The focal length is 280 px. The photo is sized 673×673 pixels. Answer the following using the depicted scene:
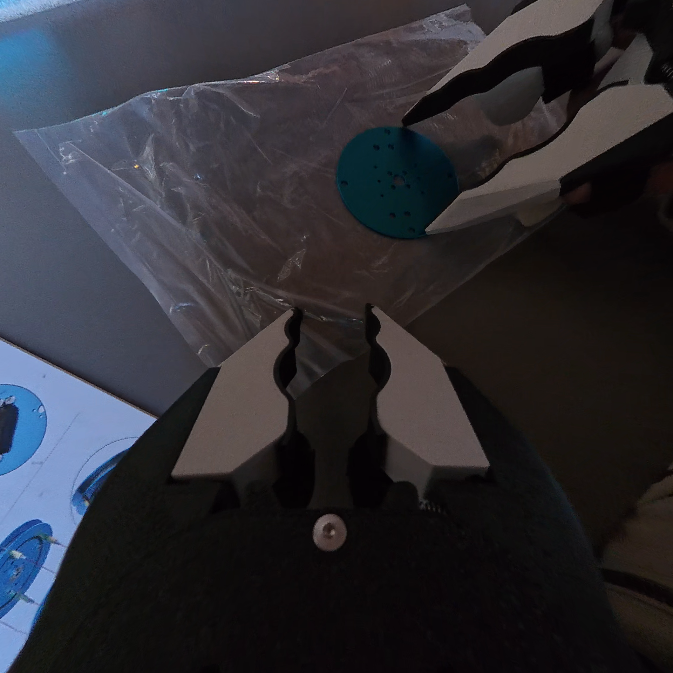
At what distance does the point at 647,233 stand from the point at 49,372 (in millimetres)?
375

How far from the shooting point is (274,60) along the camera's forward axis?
0.611 ft

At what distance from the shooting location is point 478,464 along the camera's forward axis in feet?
0.213

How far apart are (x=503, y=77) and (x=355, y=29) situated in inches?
4.65

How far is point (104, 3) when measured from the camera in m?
0.176

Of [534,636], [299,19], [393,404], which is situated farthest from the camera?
[299,19]

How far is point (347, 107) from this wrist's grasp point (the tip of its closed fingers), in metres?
0.142

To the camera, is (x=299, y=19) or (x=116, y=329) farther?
(x=299, y=19)

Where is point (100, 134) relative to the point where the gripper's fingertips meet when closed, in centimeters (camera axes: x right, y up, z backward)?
(-13.4, 10.0, -0.7)

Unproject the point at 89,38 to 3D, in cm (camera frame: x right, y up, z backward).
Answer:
(-14.9, 18.0, -17.1)

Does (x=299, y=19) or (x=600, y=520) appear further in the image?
(x=299, y=19)

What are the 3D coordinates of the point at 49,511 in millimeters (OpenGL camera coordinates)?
(-125, -76, -123)

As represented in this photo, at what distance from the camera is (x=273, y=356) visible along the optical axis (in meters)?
0.098

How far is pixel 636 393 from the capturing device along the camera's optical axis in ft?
0.574

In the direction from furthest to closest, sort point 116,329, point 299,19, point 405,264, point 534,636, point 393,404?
point 299,19 > point 405,264 > point 116,329 > point 393,404 > point 534,636

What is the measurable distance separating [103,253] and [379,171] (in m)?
0.165

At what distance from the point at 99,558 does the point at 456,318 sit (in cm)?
17.2

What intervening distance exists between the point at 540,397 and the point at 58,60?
345mm

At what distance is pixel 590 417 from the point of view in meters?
0.168

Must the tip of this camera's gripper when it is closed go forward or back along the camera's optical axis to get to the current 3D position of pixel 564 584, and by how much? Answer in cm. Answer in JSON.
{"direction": "back", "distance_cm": 10.6}

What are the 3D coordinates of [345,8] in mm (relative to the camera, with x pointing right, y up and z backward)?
(6, 236, -203)

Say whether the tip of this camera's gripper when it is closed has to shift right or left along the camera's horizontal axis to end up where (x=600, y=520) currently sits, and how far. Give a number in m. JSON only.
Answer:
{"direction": "right", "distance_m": 0.146}

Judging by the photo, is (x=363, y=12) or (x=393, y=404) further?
(x=363, y=12)

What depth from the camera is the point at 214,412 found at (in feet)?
0.253

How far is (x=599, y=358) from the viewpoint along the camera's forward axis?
0.579 ft

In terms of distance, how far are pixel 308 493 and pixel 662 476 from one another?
0.208 m

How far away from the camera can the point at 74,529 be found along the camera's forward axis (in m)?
0.123
